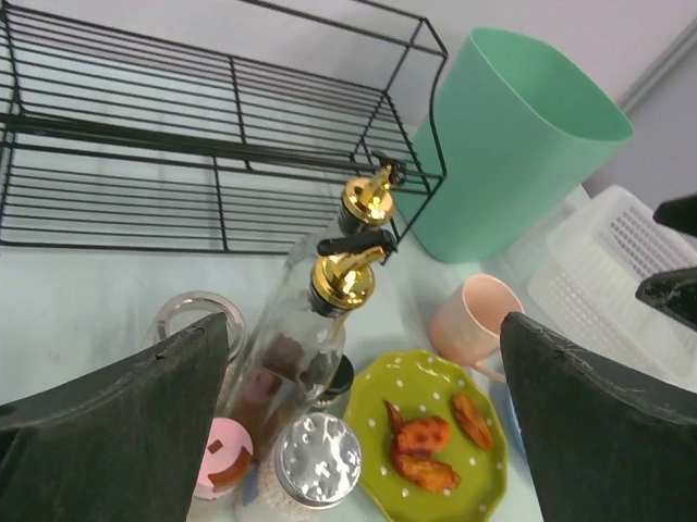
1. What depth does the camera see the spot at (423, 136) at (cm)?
Somewhere near 63.7 cm.
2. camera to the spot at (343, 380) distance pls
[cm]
39.2 cm or so.
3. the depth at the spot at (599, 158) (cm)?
About 53.3 cm.
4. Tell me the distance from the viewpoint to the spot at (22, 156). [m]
0.521 m from the camera.
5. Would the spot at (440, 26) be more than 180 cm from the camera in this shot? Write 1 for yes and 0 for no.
0
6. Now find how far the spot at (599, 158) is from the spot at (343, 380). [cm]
~39.6 cm
